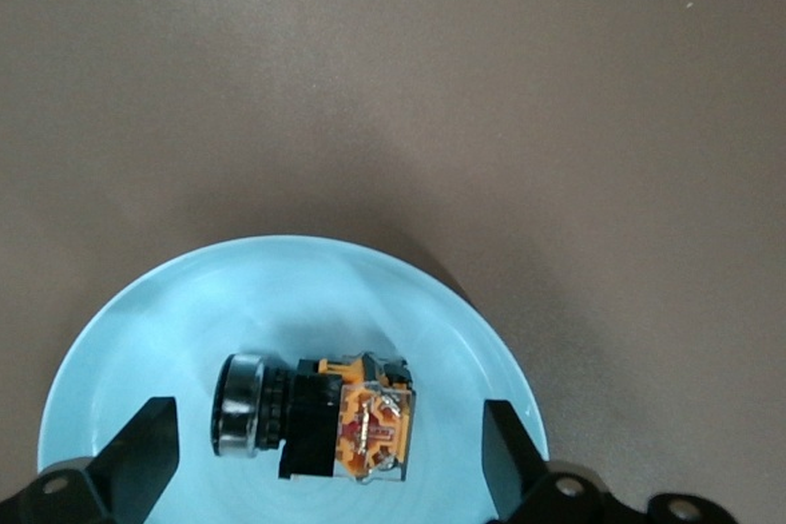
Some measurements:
Estimate the straight-line distance from the gripper tips to the pale blue plate @ column 199, row 308. Use centimetres. Tell me briefly.
6.6 cm from the fingertips.
How far must I push the gripper forward so the fingertips line up with the black-and-orange switch @ column 333, row 424 (centimetres)? Tell me briefly.
Roughly 0.8 cm ahead of the tips.
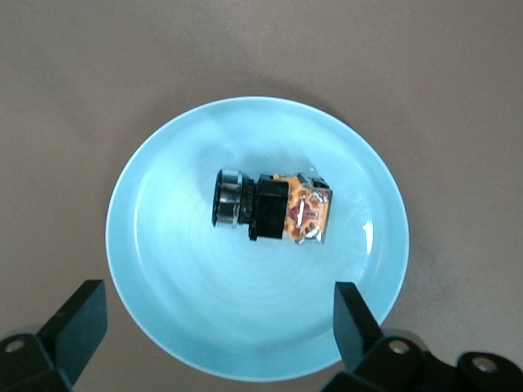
Estimate the straight-line distance from the gripper tips to the plate @ column 171, row 311. Use centimetres. Tell me briefly.
11.4 cm from the fingertips.
How far must I push the gripper forward so the fingertips line up with the switch @ column 272, row 208 (centimetres)? Tell me briefly.
Roughly 5.9 cm ahead of the tips.
